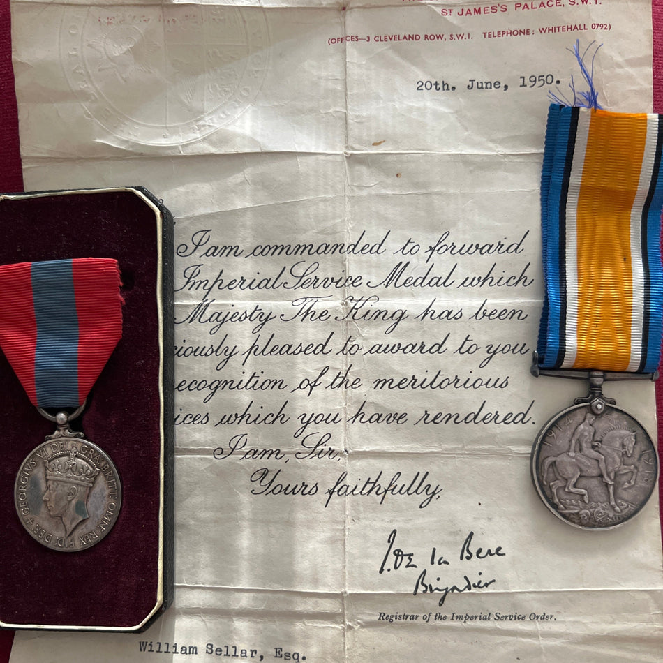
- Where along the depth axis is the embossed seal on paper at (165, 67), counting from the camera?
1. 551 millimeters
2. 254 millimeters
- 2.
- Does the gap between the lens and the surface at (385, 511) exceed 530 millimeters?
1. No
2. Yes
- 1.
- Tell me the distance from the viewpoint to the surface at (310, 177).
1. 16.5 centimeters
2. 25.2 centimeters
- 2.
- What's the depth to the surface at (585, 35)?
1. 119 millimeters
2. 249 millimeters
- 2.
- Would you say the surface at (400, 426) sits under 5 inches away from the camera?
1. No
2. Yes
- 1.
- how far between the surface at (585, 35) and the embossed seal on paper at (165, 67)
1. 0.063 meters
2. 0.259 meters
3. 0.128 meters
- 3.
